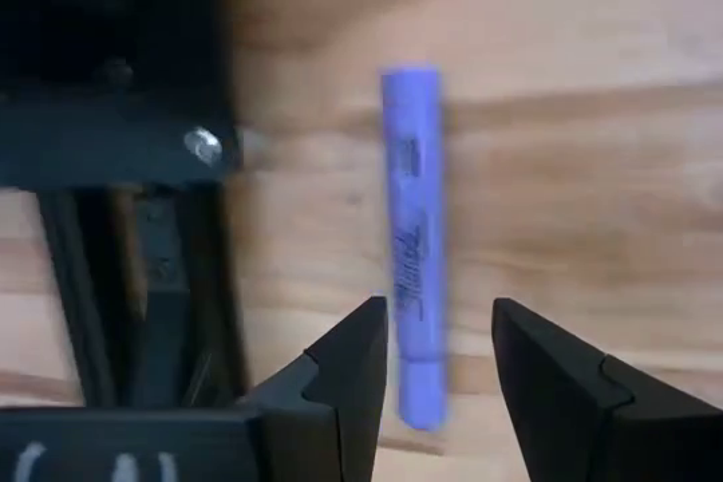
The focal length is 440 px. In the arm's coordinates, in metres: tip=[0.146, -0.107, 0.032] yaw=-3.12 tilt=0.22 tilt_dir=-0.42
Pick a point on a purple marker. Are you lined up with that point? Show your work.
Purple marker: pixel (415, 268)
Where the gripper would land: (461, 272)
Gap right in the picture: about -0.014 m
Gap up in the picture: about 0.004 m
Picture right, in the arm's axes = (cos(yaw), sin(yaw)) = (cos(-3.12), sin(-3.12)) = (-1.000, -0.022)
Picture up, in the arm's axes = (-sin(yaw), cos(yaw)) = (0.022, -1.000)
Move = gap right * picture right + gap up * picture up = -0.014 * (-1.000, -0.022) + 0.004 * (0.022, -1.000) = (0.014, -0.004) m
Target = tip + move = (0.146, -0.107) + (0.014, -0.004) = (0.160, -0.111) m
Length of the move = sqrt(0.014^2 + (-0.004)^2) = 0.015 m
Lined up (within 0.02 m)? 0.015 < 0.02, so yes
